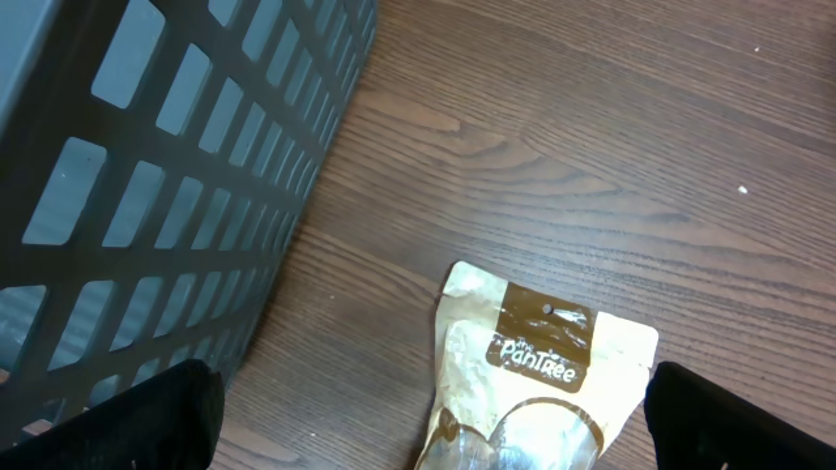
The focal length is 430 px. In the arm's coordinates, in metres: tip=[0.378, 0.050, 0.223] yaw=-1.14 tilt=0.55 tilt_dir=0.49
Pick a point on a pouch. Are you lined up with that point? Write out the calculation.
Pouch: pixel (549, 345)
Going straight down, the gripper lands at: (429, 309)
Gap right in the picture ≈ 0.086 m
Gap up in the picture ≈ -0.023 m
Picture right, in the arm's axes = (cos(yaw), sin(yaw)) = (cos(-1.14), sin(-1.14)) = (0.418, -0.909)
Picture up, in the arm's axes = (-sin(yaw), cos(yaw)) = (0.909, 0.418)
Move = gap right · picture right + gap up · picture up = 0.086 · (0.418, -0.909) + (-0.023) · (0.909, 0.418) = (0.015, -0.088) m
Goal = tip + move = (0.378, 0.050) + (0.015, -0.088) = (0.393, -0.038) m
Distance to move = √(0.015² + (-0.088)²) = 0.089 m
Lined up (within 0.02 m)? 0.089 ≥ 0.02, so no
